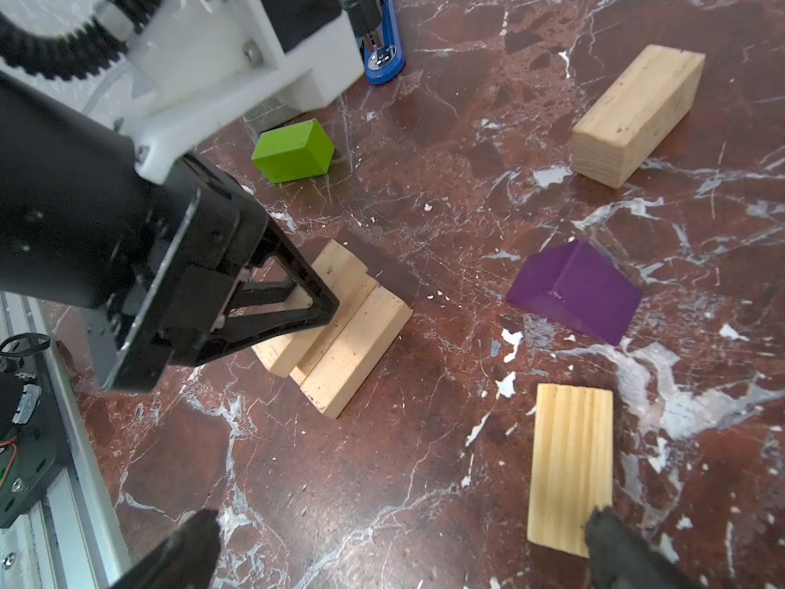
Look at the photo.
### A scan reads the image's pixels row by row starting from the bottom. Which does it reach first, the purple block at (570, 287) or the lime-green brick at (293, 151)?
the purple block

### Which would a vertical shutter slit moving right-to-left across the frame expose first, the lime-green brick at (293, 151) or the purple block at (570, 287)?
the purple block

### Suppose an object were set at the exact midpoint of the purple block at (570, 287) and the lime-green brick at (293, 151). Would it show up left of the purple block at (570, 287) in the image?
yes

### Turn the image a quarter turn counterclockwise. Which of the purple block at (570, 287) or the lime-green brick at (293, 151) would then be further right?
the purple block

